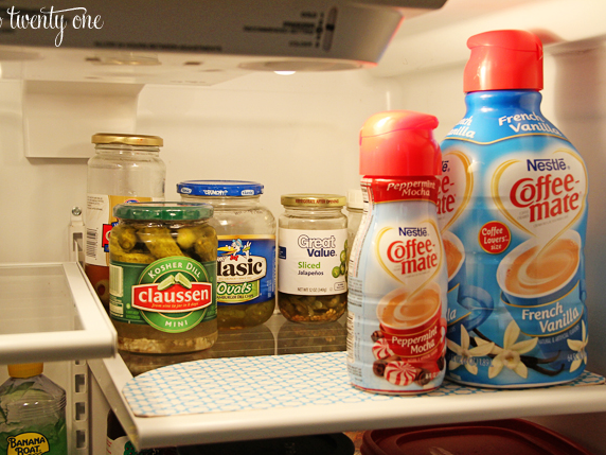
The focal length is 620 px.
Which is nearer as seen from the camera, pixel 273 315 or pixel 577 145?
pixel 577 145

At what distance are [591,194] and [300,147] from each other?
532 millimetres

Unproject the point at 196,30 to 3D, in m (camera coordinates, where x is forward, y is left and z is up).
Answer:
(0.51, 0.09, 0.16)

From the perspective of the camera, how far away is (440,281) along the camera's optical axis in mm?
639

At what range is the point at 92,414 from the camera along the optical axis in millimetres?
1012

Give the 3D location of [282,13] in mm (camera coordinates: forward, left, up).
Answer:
(517, 17, 178)

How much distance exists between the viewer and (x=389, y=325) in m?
0.62

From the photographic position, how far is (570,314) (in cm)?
66

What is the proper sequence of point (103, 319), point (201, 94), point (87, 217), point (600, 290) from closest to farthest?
point (103, 319) → point (600, 290) → point (87, 217) → point (201, 94)

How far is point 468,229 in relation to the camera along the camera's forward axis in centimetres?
66

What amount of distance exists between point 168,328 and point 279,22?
0.36 metres

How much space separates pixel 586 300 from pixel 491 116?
277mm

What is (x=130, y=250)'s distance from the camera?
2.31 feet

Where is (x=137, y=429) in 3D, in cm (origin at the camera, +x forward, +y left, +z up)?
(54, 15, -18)

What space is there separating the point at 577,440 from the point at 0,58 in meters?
0.78

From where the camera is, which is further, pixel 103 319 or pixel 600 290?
pixel 600 290

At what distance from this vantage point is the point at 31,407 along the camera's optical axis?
0.87 m

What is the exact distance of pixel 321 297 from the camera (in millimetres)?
887

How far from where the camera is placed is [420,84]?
1.10 m

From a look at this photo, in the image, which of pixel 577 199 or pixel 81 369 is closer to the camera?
pixel 577 199

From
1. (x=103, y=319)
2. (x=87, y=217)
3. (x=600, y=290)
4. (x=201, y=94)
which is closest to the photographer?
(x=103, y=319)

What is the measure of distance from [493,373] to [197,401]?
0.31 m

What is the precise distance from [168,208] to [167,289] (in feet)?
0.30
